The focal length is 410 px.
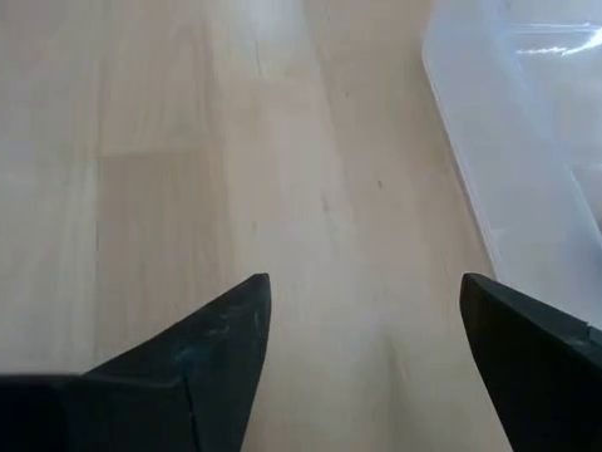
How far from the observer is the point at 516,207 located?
0.542 ft

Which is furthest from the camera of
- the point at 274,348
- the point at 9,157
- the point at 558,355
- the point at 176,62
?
the point at 176,62

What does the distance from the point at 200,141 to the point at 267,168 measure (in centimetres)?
3.0

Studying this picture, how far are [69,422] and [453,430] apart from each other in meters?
0.126

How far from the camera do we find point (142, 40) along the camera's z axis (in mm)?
190

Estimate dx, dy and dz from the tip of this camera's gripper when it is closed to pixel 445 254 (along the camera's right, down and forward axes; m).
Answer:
(0.038, -0.007, 0.047)

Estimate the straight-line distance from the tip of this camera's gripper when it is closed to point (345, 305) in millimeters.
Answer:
39

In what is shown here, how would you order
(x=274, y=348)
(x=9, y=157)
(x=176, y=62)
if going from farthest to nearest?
(x=176, y=62) > (x=9, y=157) > (x=274, y=348)

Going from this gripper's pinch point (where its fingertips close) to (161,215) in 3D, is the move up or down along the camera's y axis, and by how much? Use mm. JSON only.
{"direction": "up", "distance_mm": 22}

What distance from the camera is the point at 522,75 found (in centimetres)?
19.6

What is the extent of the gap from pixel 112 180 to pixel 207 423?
0.396 ft

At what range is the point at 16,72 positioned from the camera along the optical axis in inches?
7.06

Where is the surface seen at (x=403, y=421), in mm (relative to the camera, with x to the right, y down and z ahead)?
(33, 63, 131)

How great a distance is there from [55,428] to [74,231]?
0.128 metres

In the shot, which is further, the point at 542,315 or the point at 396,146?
the point at 396,146

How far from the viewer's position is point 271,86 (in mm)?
184

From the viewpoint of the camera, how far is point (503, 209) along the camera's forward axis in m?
0.165

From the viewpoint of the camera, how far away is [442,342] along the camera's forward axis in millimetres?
142

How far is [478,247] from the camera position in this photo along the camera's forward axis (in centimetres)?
15.7

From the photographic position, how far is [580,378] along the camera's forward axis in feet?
0.204

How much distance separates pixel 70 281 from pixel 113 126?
0.065 metres

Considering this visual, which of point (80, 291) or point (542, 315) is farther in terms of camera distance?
point (80, 291)

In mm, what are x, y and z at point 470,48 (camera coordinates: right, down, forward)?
(86, -90, 202)

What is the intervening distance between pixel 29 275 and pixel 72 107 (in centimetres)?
7.2

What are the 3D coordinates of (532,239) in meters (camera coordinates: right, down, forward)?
(0.094, 0.005, 0.160)

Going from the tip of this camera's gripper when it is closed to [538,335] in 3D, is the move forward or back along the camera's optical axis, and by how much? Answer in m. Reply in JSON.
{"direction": "back", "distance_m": 0.036}

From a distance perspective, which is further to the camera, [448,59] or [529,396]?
[448,59]
